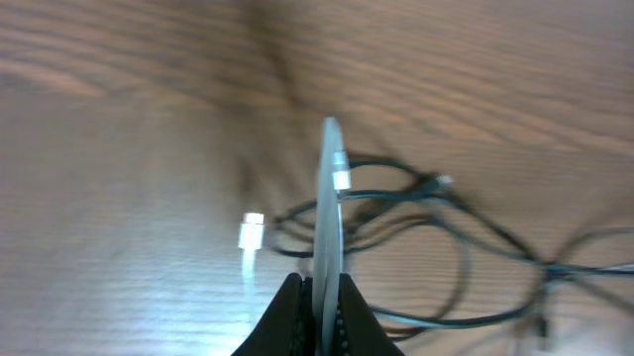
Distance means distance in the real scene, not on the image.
[request] What is the distance between point (518, 102) and point (252, 39), measured point to point?
[reply] about 26.2 cm
[request] From the viewpoint of this shot, is point (252, 39) under 40 cm away?
[reply] yes
[request] I'm wondering how far point (455, 75) is from point (432, 128).
[reply] about 5.6 cm
[request] From this vantage point, how far off is point (455, 75)?
[reply] about 29.8 cm
[request] From point (554, 224), how far is point (431, 262)?
[reply] about 15.0 cm
[request] Camera-to-point (4, 71) range?
[reply] about 20.4 cm
